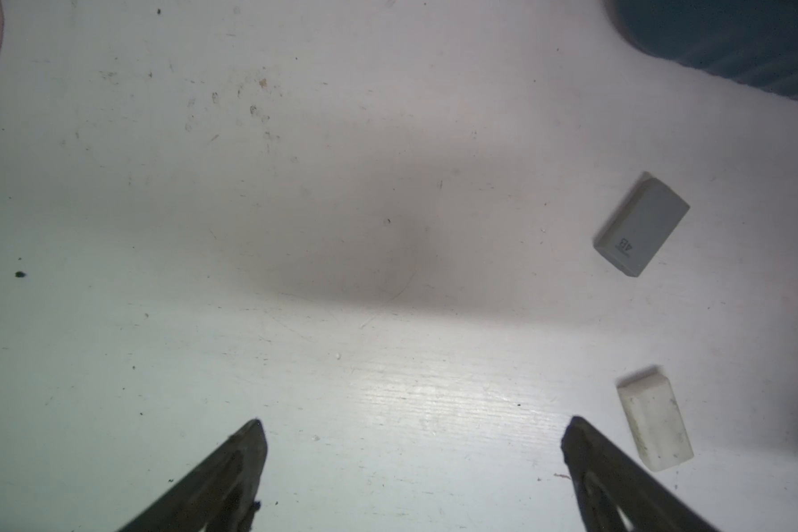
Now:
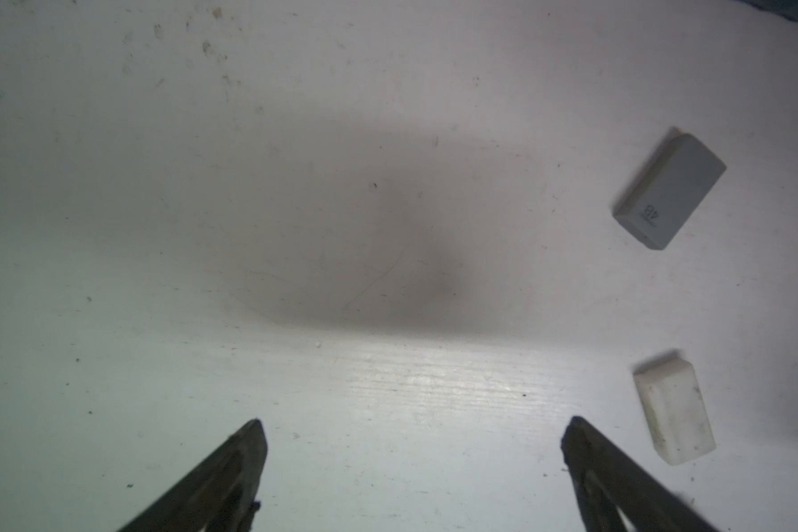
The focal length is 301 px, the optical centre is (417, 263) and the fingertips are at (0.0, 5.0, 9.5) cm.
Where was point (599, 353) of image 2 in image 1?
[586, 367]
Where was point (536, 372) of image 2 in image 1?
[529, 384]
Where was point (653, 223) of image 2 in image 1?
[628, 254]
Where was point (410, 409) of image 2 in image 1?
[417, 416]
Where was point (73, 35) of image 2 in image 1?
[148, 101]
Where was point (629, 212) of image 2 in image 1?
[606, 245]
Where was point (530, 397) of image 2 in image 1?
[524, 407]
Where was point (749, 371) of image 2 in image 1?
[722, 386]
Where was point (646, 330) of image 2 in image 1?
[627, 347]
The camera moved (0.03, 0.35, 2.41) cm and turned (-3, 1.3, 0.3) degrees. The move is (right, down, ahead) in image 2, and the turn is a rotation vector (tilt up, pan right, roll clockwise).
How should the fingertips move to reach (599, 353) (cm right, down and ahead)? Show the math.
In image 1: (586, 367)
Lens distortion: small
Corrected for the turn = (586, 367) rotated by (3, -1.3, -0.3) degrees = (575, 348)
Disparity in x = 575 - 599 = -24 px
Pixels from centre = 575 - 417 = 158 px
Depth = (focal length × move right - pixels from centre × move ahead) / disparity = (301 × 0.03 - 158 × 2.41) / (-24) = (9.03 - 380.78) / (-24) = -371.75 / (-24) = 15.5 cm
Right of the camera ≈ 9.4 cm
Down from the camera ≈ 4.3 cm
From the fingertips = (right, down, depth) - fingertips = (9.4, 4.3, 15.5) - (0.0, 5.0, 9.5) = (9.4, -0.7, 6.0) cm
Would closing now pinch that exact spot? no
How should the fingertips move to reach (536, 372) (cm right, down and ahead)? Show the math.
In image 1: (529, 384)
Lens distortion: small
Corrected for the turn = (529, 384) rotated by (3, -1.3, -0.3) degrees = (520, 365)
Disparity in x = 520 - 536 = -16 px
Pixels from centre = 520 - 417 = 103 px
Depth = (focal length × move right - pixels from centre × move ahead) / disparity = (301 × 0.03 - 103 × 2.41) / (-16) = (9.03 - 248.23) / (-16) = -239.2 / (-16) = 14.9 cm
Right of the camera ≈ 5.9 cm
Down from the camera ≈ 5.0 cm
From the fingertips = (right, down, depth) - fingertips = (5.9, 5.0, 14.9) - (0.0, 5.0, 9.5) = (5.9, 0.0, 5.4) cm
Would closing now pinch that exact spot? no
